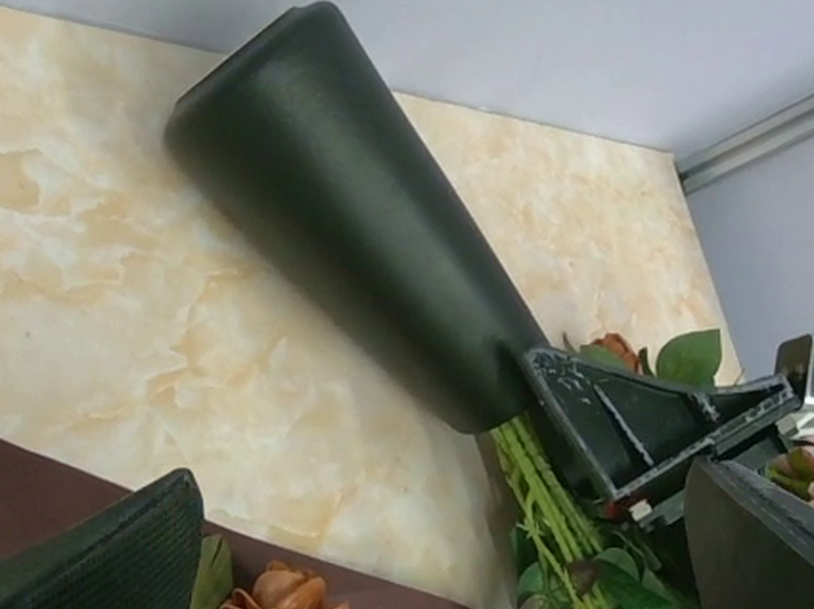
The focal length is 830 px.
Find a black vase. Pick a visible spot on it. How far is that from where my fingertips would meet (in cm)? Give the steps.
Where the fingertips would meet: at (454, 483), depth ≈ 14.9 cm
Black vase: at (290, 136), depth ≈ 33.9 cm
Forward = object depth - fingertip depth = 33.9 - 14.9 = 19.0 cm
Right of the fingertips ≈ -6.7 cm
Down from the fingertips ≈ -11.7 cm
Total distance = sqrt(forward^2 + right^2 + down^2) = sqrt(19.0^2 + (-6.7)^2 + (-11.7)^2) = 23.3 cm
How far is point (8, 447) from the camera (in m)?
0.302
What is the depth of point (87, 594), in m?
0.100
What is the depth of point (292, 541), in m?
0.378
